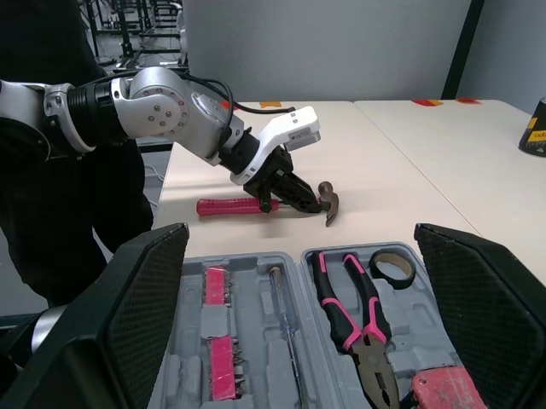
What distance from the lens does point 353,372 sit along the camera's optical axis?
0.780 ft

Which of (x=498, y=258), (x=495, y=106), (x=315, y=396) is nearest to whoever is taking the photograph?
(x=498, y=258)

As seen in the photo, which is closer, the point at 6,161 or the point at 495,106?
the point at 6,161

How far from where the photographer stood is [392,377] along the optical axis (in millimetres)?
235

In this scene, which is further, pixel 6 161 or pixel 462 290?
pixel 6 161

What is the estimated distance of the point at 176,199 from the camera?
443 millimetres

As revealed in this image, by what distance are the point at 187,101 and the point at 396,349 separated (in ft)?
0.915

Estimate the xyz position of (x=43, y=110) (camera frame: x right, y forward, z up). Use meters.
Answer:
(-0.206, 0.295, 0.085)

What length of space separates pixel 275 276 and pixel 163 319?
0.790 feet

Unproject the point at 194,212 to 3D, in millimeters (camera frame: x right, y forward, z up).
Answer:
(-100, 417, -10)

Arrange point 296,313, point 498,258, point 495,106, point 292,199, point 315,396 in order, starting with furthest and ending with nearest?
point 495,106, point 292,199, point 296,313, point 315,396, point 498,258

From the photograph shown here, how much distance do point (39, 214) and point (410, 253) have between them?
25.07 inches

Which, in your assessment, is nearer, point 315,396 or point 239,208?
point 315,396

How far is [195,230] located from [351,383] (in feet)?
0.766

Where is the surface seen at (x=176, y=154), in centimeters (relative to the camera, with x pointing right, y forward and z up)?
(-16.2, 54.8, 8.3)

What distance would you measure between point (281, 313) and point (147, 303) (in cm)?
22.6

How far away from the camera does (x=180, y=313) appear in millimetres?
283

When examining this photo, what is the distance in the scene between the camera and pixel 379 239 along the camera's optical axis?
379 millimetres

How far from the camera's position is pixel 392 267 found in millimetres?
328

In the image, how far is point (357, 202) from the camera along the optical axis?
43.9 centimetres

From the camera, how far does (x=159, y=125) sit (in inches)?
12.32

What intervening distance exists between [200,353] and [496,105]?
0.911m

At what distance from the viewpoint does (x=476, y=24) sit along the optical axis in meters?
0.825
